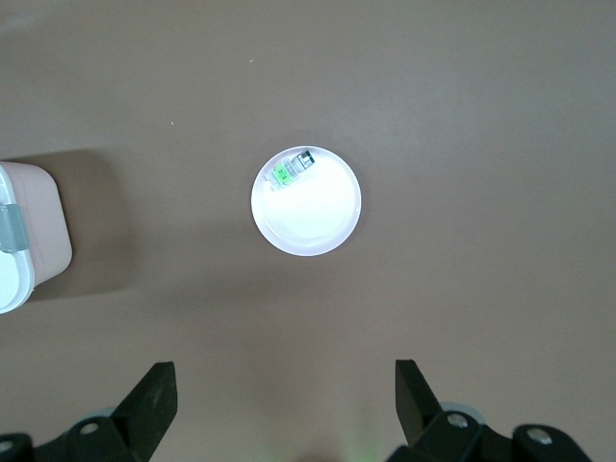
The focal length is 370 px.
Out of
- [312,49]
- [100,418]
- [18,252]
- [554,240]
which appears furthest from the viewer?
[554,240]

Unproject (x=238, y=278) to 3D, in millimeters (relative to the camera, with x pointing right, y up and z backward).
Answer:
(-129, -83, -671)

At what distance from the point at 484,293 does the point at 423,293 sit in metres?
0.108

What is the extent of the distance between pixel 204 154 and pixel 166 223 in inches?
5.56

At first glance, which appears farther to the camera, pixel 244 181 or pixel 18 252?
pixel 244 181

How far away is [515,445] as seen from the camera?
0.096 m

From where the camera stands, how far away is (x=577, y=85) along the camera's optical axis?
60.1 centimetres

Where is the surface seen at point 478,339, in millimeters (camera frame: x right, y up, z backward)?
(309, -195, -678)

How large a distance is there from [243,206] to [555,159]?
21.05 inches

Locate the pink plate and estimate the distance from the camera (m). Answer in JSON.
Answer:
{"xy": [306, 201], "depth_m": 0.642}

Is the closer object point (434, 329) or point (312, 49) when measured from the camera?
point (312, 49)

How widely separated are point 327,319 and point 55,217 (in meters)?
0.497

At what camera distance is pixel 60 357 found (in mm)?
706

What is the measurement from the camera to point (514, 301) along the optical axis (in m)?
0.664

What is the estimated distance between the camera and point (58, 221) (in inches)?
24.61

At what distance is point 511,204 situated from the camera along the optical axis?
2.085 ft

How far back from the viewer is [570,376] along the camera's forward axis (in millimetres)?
685

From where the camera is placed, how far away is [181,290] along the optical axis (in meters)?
0.677
